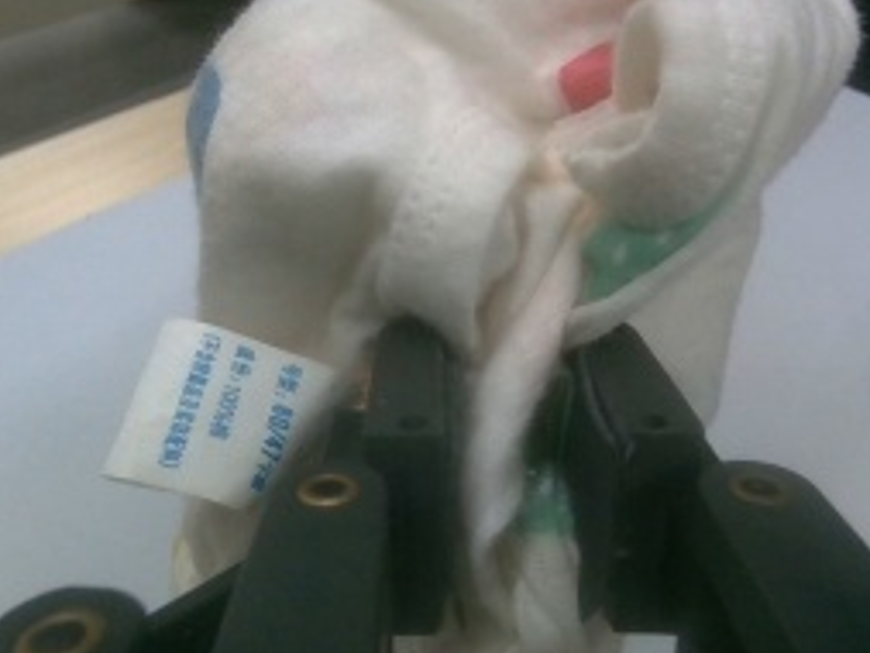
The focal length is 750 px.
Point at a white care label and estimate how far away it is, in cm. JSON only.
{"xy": [218, 414], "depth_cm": 9.1}
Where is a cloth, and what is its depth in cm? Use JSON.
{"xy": [476, 135], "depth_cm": 8.9}
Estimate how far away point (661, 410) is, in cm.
7.9
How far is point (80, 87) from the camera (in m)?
1.54
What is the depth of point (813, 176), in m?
0.39
